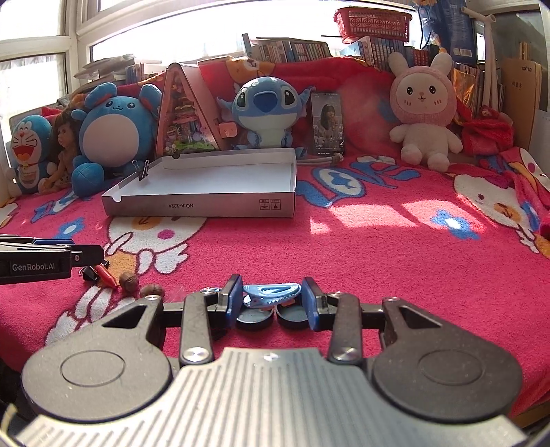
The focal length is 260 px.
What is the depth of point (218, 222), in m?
0.326
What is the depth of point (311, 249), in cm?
26.9
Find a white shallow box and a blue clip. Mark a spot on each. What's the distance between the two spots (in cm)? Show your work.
White shallow box: at (251, 182), depth ≈ 43.4 cm
Blue clip: at (262, 295), depth ≈ 14.3 cm
Difference in the image plane ≈ 11.0 cm
Depth difference = 43.4 − 14.3 = 29.1 cm
Distance = √(difference in the image plane² + depth difference²) = √(11.0² + 29.1²) = 31.1 cm
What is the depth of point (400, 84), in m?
0.473
